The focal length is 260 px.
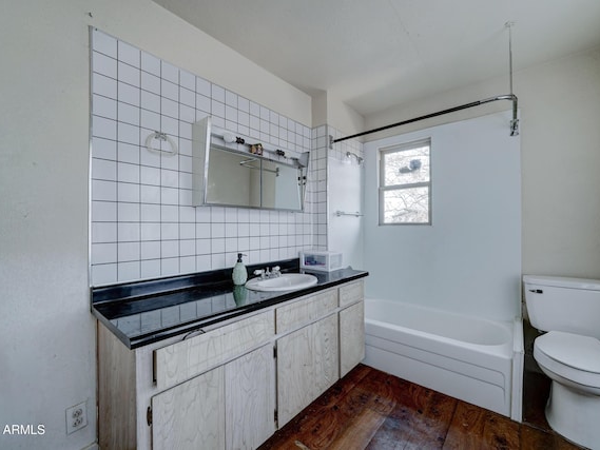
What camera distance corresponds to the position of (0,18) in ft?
3.59

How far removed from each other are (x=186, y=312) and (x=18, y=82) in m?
1.18

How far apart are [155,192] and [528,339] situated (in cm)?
287

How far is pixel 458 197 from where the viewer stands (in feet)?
7.58

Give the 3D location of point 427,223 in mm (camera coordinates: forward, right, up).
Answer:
(2494, 1238, 10)

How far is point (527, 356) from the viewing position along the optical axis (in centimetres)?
202

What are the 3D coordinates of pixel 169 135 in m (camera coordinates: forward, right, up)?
(1.55, -0.76, 0.52)

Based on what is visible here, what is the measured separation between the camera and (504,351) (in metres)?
1.62

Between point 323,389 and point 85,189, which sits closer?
point 85,189

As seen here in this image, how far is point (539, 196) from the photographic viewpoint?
77.9 inches

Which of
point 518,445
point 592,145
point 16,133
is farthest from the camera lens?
point 592,145

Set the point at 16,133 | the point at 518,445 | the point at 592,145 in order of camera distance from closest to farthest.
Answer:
the point at 16,133
the point at 518,445
the point at 592,145

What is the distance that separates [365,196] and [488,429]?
2.09 metres

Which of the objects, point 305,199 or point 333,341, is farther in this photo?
point 305,199

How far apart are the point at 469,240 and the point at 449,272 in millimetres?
335

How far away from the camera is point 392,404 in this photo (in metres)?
1.70

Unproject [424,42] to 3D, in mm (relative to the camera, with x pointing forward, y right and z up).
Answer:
(1769, 856, 1250)

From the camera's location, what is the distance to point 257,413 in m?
1.29

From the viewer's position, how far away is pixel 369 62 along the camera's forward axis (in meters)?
2.01

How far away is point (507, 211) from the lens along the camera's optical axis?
2087 millimetres

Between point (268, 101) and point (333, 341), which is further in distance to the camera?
point (268, 101)

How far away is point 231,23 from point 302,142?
3.39 ft

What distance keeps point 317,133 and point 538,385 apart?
2.65 metres
